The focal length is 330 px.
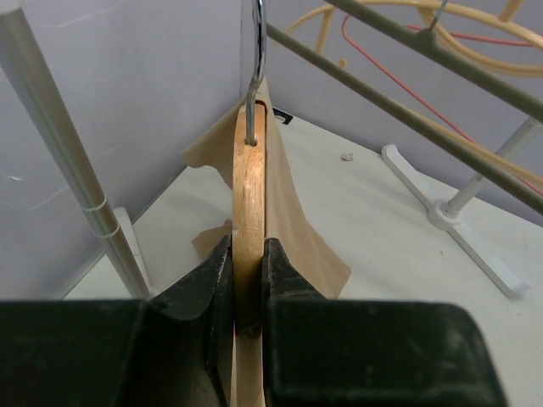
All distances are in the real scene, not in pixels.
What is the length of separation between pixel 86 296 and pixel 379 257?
19.46 inches

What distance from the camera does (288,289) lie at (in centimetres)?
8.6

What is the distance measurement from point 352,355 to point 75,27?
0.454m

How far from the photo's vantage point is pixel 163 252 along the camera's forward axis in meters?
0.570

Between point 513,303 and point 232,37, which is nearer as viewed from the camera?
point 513,303

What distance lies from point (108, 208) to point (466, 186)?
22.20 inches

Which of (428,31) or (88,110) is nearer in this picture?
(428,31)

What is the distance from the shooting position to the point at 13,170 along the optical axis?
377 millimetres

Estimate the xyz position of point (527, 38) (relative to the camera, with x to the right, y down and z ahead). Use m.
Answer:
(0.205, -0.132, 0.259)

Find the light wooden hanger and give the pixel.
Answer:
(248, 187)

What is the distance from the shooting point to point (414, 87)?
60.6cm

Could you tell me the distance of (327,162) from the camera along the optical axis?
0.711m

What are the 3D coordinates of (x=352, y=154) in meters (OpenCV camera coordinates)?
(0.191, -0.114, 0.728)

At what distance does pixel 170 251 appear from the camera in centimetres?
57.2

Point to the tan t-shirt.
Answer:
(299,230)

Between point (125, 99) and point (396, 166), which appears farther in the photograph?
point (396, 166)

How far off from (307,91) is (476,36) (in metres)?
0.323

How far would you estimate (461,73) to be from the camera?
9.77 inches

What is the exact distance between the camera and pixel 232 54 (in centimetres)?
68.8

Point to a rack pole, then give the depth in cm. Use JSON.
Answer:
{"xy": [69, 162], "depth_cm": 21.9}
